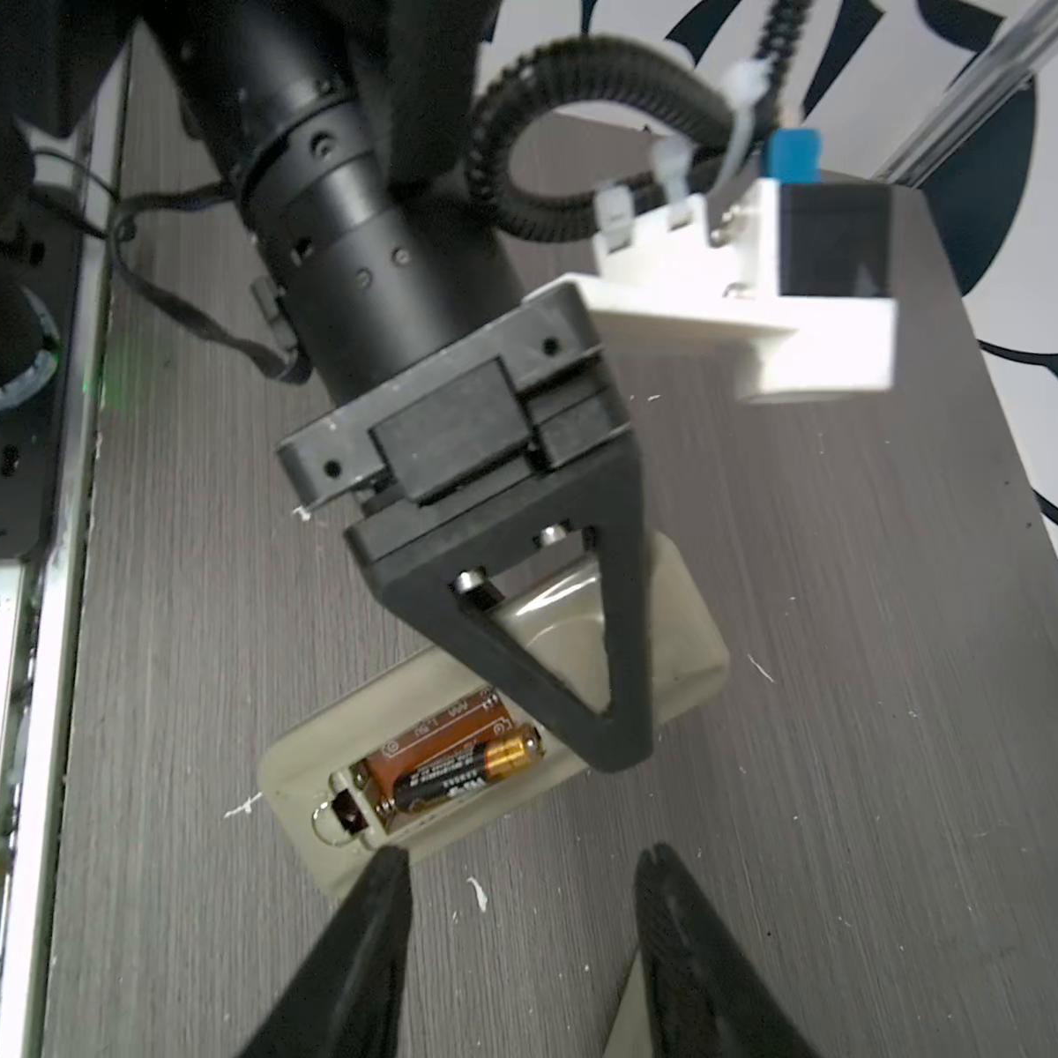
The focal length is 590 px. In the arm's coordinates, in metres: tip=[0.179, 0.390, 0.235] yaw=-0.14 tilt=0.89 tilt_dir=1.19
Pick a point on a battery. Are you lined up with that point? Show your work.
Battery: pixel (462, 777)
Going straight down, the gripper lands at: (441, 843)
Offset right in the picture ≈ 0.003 m
Offset up in the picture ≈ 0.016 m
Picture right, in the arm's axes = (cos(yaw), sin(yaw)) = (cos(-0.14), sin(-0.14)) = (0.990, -0.140)
Picture up, in the arm's axes = (-sin(yaw), cos(yaw)) = (0.140, 0.990)
Move = offset right × picture right + offset up × picture up = 0.003 × (0.990, -0.140) + 0.016 × (0.140, 0.990) = (0.005, 0.015) m
New position = tip + move = (0.179, 0.390) + (0.005, 0.015) = (0.184, 0.405) m
Length of the move = √(0.005² + 0.015²) = 0.016 m
Lined up (within 0.02 m)? 0.016 < 0.02, so yes
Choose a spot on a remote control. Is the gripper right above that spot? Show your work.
Remote control: pixel (687, 642)
Going straight down, the gripper lands at: (441, 843)
Offset right in the picture ≈ 0.056 m
Offset up in the picture ≈ 0.046 m
Picture right, in the arm's axes = (cos(yaw), sin(yaw)) = (cos(-0.14), sin(-0.14)) = (0.990, -0.140)
Picture up, in the arm's axes = (-sin(yaw), cos(yaw)) = (0.140, 0.990)
Move = offset right × picture right + offset up × picture up = 0.056 × (0.990, -0.140) + 0.046 × (0.140, 0.990) = (0.062, 0.038) m
New position = tip + move = (0.179, 0.390) + (0.062, 0.038) = (0.241, 0.428) m
Length of the move = √(0.062² + 0.038²) = 0.073 m
Lined up (within 0.02 m)? 0.073 ≥ 0.02, so no
